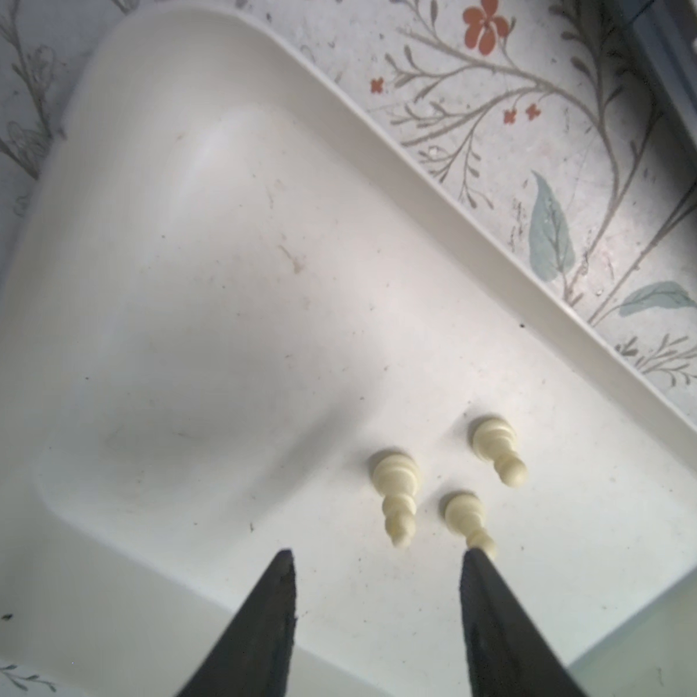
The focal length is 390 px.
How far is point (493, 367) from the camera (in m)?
0.14
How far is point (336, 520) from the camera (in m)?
0.16
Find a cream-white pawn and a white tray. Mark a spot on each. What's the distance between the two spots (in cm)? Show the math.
Cream-white pawn: pixel (398, 470), depth ~ 14.2 cm
White tray: pixel (262, 313), depth ~ 12.9 cm
Difference across the image ~ 6.9 cm
Depth difference = 14.2 - 12.9 = 1.3 cm
Total distance = sqrt(difference across the image**2 + depth difference**2) = sqrt(6.9**2 + 1.3**2) = 7.0 cm
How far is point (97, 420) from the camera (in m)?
0.14
